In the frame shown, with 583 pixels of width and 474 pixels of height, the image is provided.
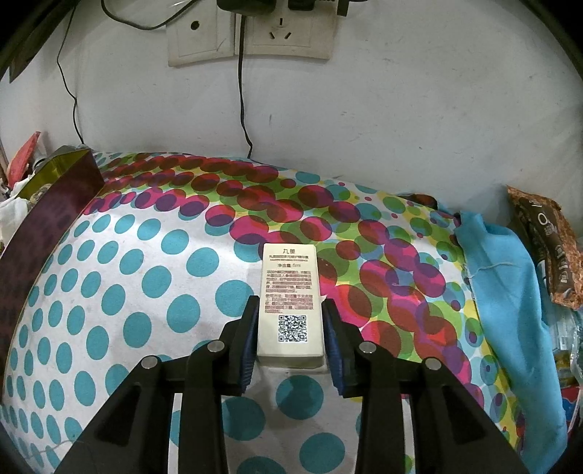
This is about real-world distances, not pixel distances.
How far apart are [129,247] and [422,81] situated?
0.813 ft

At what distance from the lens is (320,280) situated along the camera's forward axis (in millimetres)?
135

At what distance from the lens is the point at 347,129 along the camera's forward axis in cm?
15.4

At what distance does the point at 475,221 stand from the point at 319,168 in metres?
0.156

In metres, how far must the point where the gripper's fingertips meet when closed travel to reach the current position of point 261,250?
0.044

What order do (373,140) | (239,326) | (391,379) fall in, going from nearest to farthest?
(391,379) → (239,326) → (373,140)

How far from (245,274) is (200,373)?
3.06 inches

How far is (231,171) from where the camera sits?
0.669ft

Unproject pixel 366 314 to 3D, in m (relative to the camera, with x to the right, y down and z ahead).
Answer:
(0.043, 0.039, 0.122)

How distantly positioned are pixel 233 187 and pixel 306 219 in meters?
0.073

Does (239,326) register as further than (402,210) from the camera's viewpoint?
No

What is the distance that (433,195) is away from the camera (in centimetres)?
16.9

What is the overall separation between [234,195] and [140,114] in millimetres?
174

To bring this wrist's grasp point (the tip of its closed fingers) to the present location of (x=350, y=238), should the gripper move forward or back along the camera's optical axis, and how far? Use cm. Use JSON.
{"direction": "forward", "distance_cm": 2.9}

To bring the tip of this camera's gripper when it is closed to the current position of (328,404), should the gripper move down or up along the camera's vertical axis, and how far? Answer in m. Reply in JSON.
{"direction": "down", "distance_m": 0.040}

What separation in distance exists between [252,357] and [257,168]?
0.569 feet

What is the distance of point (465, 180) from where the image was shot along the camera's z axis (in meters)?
0.145

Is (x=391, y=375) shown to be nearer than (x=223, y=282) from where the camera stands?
Yes

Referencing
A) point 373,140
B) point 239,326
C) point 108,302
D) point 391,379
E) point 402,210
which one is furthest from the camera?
point 402,210

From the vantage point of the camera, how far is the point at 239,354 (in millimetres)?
76

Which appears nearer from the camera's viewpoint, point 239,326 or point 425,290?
point 239,326

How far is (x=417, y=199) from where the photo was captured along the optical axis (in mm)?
186

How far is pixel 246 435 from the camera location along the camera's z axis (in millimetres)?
77

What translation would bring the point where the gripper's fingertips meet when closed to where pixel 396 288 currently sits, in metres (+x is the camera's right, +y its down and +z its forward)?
(0.067, -0.010, 0.004)

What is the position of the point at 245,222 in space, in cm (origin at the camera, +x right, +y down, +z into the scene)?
(-3.4, -1.8, 16.1)

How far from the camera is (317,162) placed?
18.5 centimetres

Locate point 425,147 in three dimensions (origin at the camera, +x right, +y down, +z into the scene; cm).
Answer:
(10.5, -7.9, 14.1)
